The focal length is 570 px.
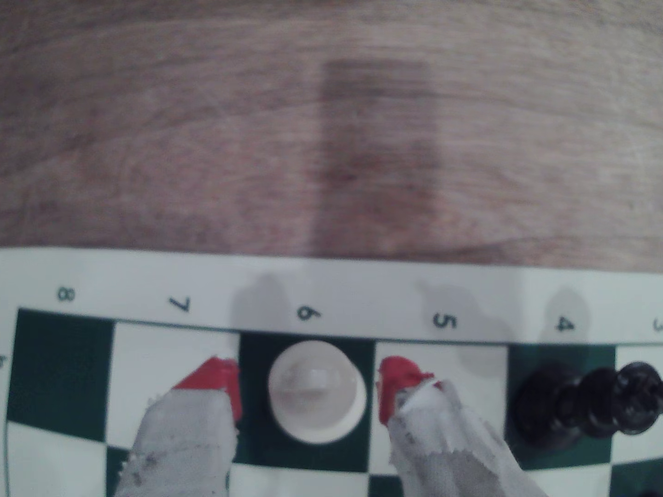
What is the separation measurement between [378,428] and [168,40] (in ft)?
0.496

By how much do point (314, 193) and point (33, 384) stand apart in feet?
0.350

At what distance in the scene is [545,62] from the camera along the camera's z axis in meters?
0.186

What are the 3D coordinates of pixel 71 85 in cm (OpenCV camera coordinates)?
(-9.7, -6.2, 18.4)

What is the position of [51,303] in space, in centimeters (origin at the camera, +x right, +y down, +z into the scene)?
(-8.7, 1.7, 15.8)

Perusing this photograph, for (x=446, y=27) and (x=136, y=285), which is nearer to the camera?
(x=136, y=285)

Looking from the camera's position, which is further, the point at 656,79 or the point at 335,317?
the point at 656,79

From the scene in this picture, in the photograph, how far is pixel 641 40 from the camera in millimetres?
193

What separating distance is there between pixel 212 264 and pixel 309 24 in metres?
0.094

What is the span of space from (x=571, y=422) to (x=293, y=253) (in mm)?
91

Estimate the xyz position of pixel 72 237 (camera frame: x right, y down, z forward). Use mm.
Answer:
(-82, -4, 165)

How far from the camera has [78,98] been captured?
0.182m

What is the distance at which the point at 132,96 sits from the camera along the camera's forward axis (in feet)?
0.596

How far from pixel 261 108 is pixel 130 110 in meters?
0.046

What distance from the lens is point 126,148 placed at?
17.5 centimetres

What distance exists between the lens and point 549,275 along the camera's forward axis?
16.0cm

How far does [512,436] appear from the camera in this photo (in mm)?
145

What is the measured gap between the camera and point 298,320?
0.515 ft

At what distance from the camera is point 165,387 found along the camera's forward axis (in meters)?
0.150

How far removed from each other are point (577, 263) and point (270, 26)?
0.133m
